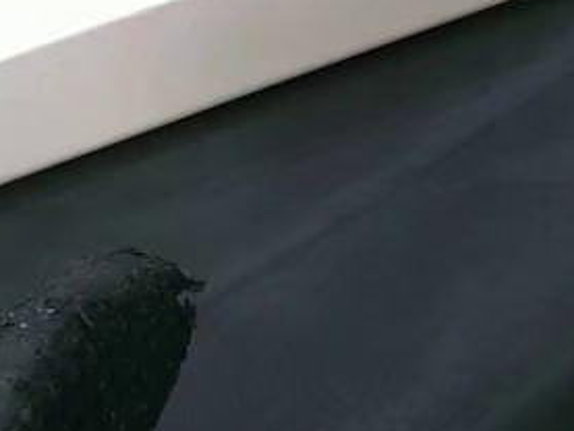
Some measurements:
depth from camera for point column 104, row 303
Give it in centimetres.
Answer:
8.4 cm
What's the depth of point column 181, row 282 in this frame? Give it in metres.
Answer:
0.102 m
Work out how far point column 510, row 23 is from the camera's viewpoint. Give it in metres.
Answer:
0.250 m
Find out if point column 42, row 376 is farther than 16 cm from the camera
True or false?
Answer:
False
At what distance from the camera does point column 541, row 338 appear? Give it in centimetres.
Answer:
16.9 cm
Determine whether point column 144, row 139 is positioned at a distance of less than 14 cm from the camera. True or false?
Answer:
False
